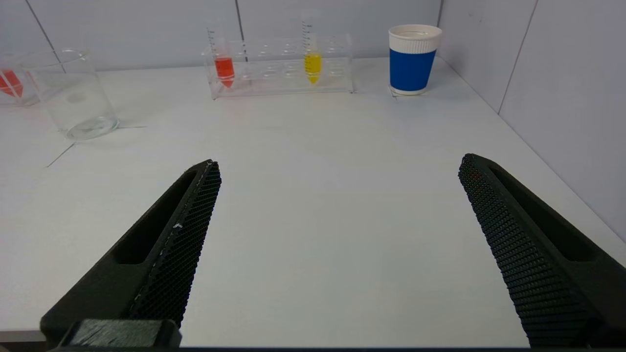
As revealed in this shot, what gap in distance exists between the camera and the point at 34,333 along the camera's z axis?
0.737ft

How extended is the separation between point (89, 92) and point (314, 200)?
350 mm

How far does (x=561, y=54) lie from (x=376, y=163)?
0.21 metres

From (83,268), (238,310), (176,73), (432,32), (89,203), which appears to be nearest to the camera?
(238,310)

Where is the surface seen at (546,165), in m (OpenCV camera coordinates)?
(0.254, -0.016, 0.349)

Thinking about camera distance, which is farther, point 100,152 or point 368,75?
point 368,75

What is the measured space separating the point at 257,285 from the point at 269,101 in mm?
339

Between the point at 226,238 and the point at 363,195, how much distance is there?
0.14 meters

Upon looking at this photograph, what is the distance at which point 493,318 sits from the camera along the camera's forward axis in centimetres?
21.7

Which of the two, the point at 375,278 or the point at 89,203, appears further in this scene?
the point at 89,203

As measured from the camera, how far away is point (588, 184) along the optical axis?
297 mm

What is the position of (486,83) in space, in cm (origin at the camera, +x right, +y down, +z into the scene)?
(25.4, -14.3, 46.8)

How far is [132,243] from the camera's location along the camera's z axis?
0.08 meters

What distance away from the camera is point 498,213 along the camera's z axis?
0.308ft

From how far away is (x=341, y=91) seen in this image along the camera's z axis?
52.9 centimetres

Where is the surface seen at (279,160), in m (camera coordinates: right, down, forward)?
(-0.043, -0.024, 0.380)

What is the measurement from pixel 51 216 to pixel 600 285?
1.365ft

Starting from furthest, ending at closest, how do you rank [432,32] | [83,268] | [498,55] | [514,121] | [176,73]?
[176,73]
[432,32]
[498,55]
[514,121]
[83,268]

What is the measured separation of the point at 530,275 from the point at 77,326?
4.01 inches

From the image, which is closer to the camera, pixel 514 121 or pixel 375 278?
pixel 375 278

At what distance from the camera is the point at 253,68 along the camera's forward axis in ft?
2.06

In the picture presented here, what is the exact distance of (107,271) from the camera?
0.07 m

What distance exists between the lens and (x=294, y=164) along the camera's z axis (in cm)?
37.1
